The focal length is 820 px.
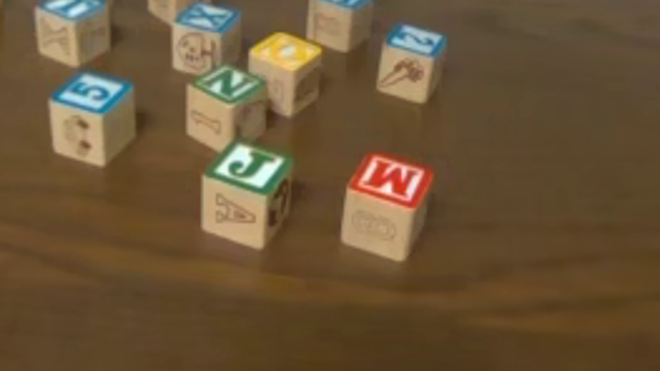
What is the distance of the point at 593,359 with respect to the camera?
0.326 m

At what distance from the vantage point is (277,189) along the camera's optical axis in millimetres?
343

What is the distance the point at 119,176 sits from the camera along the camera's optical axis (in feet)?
1.249

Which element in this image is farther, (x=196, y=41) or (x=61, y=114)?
(x=196, y=41)

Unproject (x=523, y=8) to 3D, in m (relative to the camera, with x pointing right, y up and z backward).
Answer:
(0.135, 0.125, -0.568)

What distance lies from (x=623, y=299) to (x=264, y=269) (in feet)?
0.492

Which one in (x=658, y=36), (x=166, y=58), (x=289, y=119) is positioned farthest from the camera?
(x=658, y=36)

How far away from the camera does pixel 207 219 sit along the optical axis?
0.354 meters

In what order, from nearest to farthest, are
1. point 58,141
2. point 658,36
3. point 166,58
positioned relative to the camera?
1. point 58,141
2. point 166,58
3. point 658,36

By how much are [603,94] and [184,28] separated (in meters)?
0.247

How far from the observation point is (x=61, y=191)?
36.9cm

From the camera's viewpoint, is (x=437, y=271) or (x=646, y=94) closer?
(x=437, y=271)

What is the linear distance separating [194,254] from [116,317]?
44 millimetres

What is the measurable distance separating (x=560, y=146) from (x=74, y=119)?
24.9 cm

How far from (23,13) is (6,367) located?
27.3cm

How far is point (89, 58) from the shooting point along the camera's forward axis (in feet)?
1.493

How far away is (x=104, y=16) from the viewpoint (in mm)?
451

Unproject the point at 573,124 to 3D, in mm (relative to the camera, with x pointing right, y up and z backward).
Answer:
(134, 35, -456)

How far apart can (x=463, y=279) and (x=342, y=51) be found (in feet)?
0.628

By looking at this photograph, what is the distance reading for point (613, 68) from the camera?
51.0cm

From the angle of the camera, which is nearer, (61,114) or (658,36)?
(61,114)

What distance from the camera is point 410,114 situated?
446 millimetres

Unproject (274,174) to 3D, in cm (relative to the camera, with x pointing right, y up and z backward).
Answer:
(-2.4, 0.6, -34.3)
